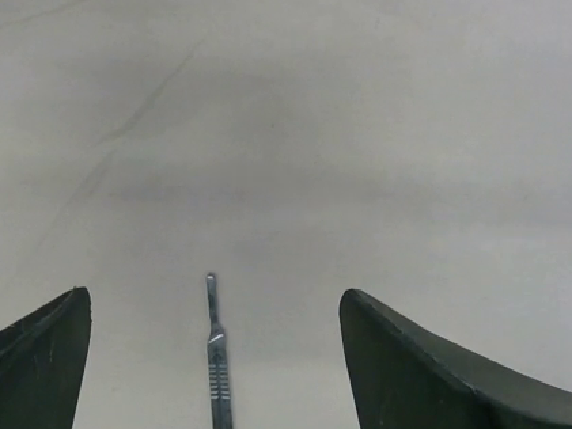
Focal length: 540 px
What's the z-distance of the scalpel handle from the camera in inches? 10.5 inches
